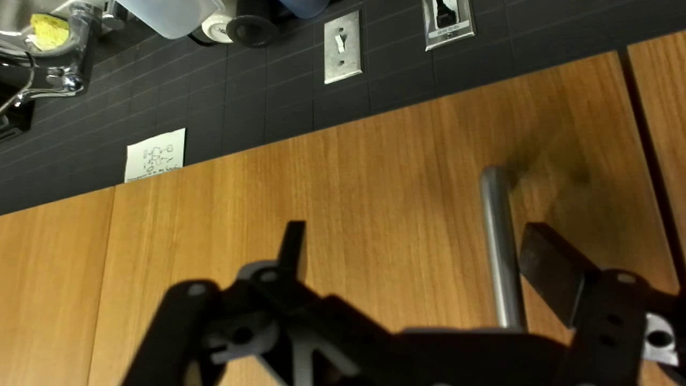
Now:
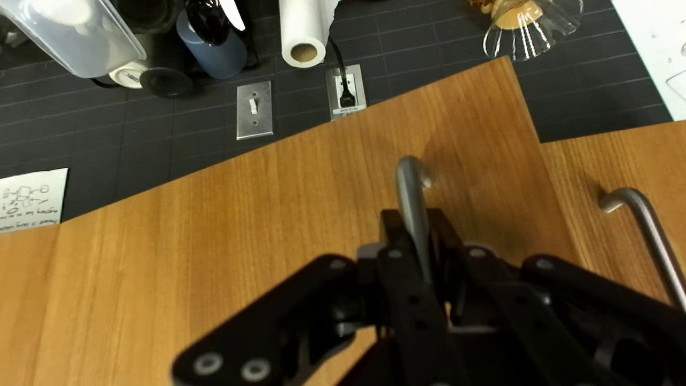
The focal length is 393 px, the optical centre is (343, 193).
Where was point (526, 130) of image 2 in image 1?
moved
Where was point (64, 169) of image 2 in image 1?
[183, 129]
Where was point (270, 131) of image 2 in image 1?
[358, 69]
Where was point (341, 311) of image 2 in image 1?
on the gripper
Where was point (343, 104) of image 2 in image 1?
[440, 23]
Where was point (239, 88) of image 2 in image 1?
[326, 25]
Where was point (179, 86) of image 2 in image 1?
[265, 32]
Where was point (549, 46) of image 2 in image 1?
out of view
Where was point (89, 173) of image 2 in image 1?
[201, 132]
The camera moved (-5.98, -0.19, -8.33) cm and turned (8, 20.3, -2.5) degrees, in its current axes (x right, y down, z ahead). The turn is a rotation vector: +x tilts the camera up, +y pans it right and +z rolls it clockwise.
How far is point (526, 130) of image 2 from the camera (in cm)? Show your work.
Match in image 1: it moved, so can't triangulate
Depth by eye ≈ 17.2 cm
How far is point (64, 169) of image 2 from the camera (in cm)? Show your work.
Match in image 1: (183, 129)
Lens distortion: small
Corrected for the turn = (183, 129) rotated by (-8, -20.3, 2.5) degrees = (-9, 164)
Disparity in x = -9 - 64 = -73 px
Pixels from centre = -9 - 343 = -352 px
Depth = (focal length * move right - pixels from centre * move ahead) / disparity = (393 * (-5.98) - (-352) * (-8.33)) / (-73) = (-2350.14 - 2932.16) / (-73) = -5282.3 / (-73) = 72.4 cm
